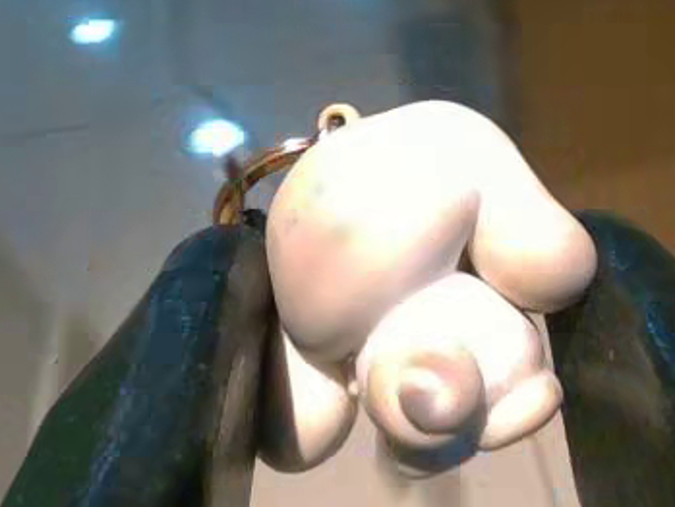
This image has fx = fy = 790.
Could you estimate how far point column 351, row 403 is from the camera?
approx. 0.090 m

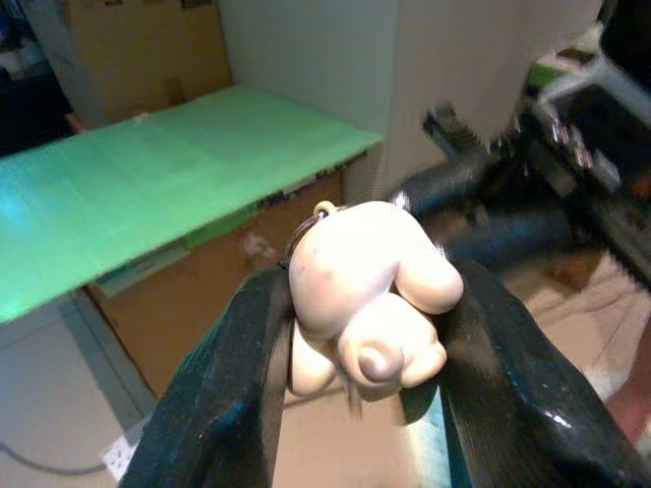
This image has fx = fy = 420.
Could you estimate how far point column 224, row 28 is from the camera?
approx. 0.946 m

